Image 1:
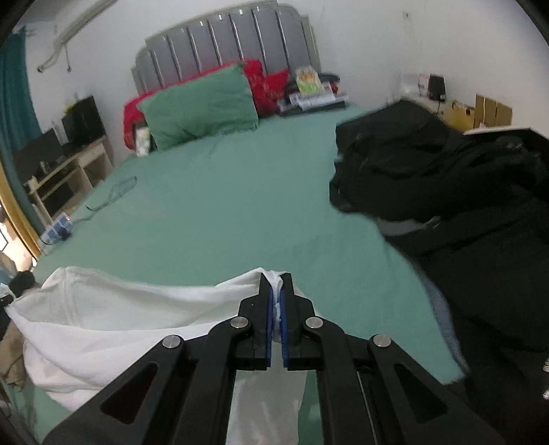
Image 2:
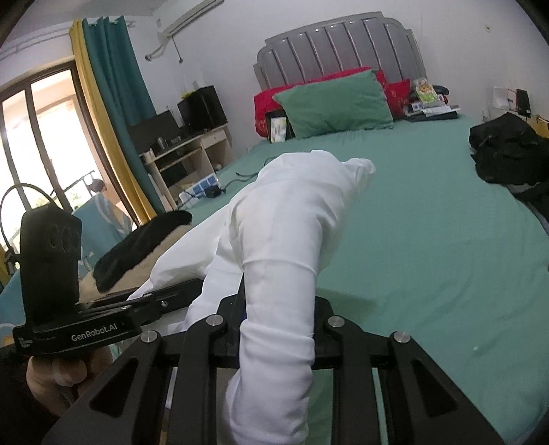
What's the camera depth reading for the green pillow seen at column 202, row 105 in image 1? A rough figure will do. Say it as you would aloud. Thirty-four inches
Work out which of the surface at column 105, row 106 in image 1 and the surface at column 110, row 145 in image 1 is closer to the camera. The surface at column 105, row 106 in image 1
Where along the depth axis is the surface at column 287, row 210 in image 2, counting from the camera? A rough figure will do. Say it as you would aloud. Four inches
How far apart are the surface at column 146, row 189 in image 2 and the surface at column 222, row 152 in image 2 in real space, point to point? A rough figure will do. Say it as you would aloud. Thirty-four inches
